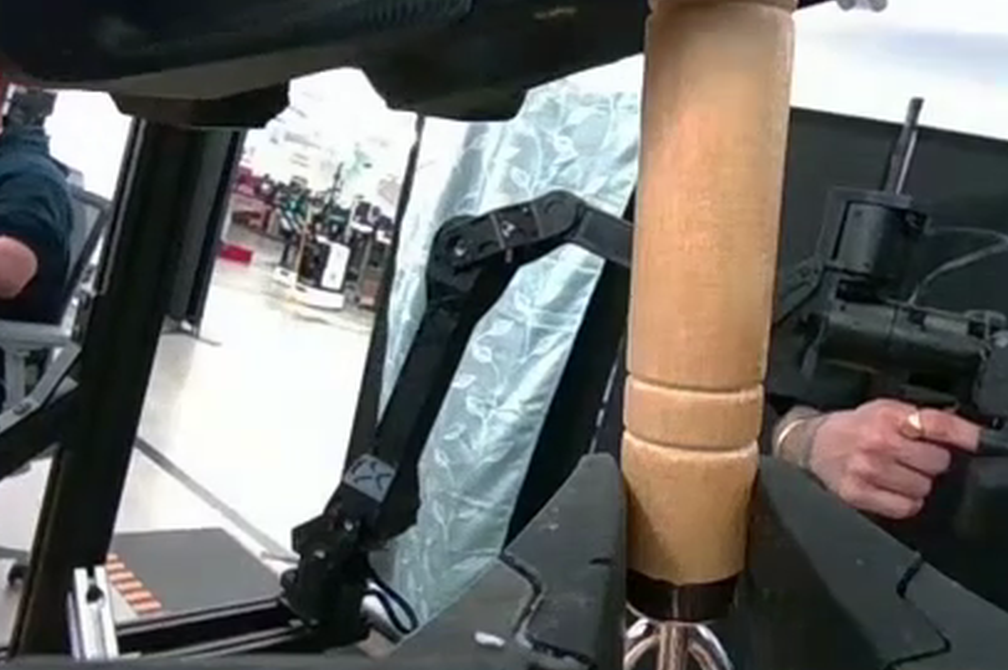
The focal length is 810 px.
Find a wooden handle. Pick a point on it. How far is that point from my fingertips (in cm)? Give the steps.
Where the fingertips would meet: at (678, 507), depth ≈ 11.0 cm
Wooden handle: at (716, 83), depth ≈ 8.8 cm
Forward = object depth - fingertip depth = 8.8 - 11.0 = -2.2 cm
Right of the fingertips ≈ 0.2 cm
Down from the fingertips ≈ -5.0 cm
Distance = √(forward² + right² + down²) = √((-2.2)² + 0.2² + (-5.0)²) = 5.5 cm
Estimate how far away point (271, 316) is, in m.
4.004
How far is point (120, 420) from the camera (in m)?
0.527
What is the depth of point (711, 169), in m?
0.089
